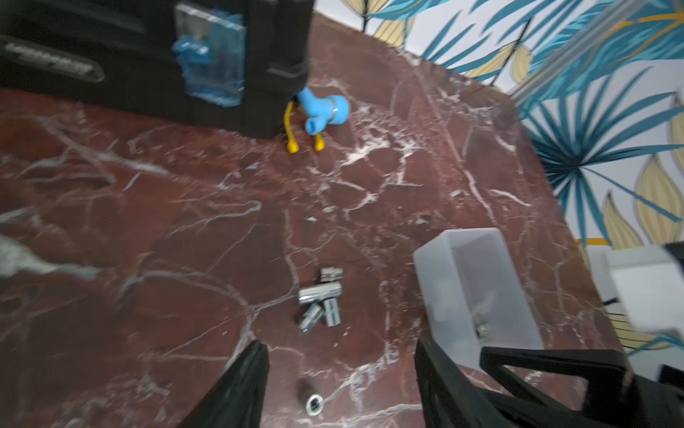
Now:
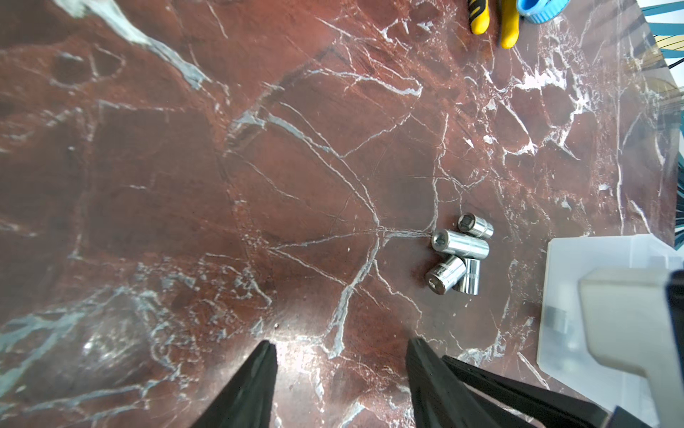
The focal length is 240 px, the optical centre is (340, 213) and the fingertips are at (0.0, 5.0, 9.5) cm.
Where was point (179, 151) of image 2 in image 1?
[83, 321]
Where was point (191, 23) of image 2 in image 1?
[83, 245]
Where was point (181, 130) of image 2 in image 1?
[83, 308]
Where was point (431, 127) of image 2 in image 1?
[275, 224]
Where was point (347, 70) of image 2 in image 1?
[197, 220]
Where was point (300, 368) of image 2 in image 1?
out of view
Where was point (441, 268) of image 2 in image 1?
[302, 316]
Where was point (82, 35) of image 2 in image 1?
[15, 284]
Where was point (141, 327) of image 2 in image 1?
out of view
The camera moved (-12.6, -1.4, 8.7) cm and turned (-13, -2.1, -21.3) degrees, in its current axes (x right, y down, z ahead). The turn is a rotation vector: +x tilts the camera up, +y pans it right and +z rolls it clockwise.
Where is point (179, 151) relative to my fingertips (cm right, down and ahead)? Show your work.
Match in image 1: (83, 321)
Lens distortion: small
With the camera's turn undone = (83, 321) rotated by (13, 2.1, 21.3) degrees = (98, 169)
Parallax in x = 98 − 179 = -81 px
Pixels from centre = 98 − 340 = -242 px
Depth = (focal length × move right − pixels from centre × move ahead) ÷ parallax = (240 × (-12.6) − (-242) × 8.7) ÷ (-81) = (-3024 − (-2105.4)) ÷ (-81) = -918.6 ÷ (-81) = 11.3 cm
Right of the camera ≈ -7.7 cm
Down from the camera ≈ -2.7 cm
Offset = (right, down, depth) − fingertips = (-7.7, -2.7, 11.3) − (0.0, 5.0, 9.5) = (-7.7, -7.7, 1.8) cm
Between the fingers? no
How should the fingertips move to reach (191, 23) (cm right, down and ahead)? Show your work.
Match in image 1: (83, 245)
Lens distortion: small
With the camera's turn undone = (83, 245) rotated by (13, 2.1, 21.3) degrees = (107, 97)
Parallax in x = 107 − 191 = -84 px
Pixels from centre = 107 − 340 = -233 px
Depth = (focal length × move right − pixels from centre × move ahead) ÷ parallax = (240 × (-12.6) − (-233) × 8.7) ÷ (-84) = (-3024 − (-2027.1)) ÷ (-84) = -996.9 ÷ (-84) = 11.9 cm
Right of the camera ≈ -7.5 cm
Down from the camera ≈ -8.9 cm
Offset = (right, down, depth) − fingertips = (-7.5, -8.9, 11.9) − (0.0, 5.0, 9.5) = (-7.5, -13.9, 2.4) cm
Between the fingers? no
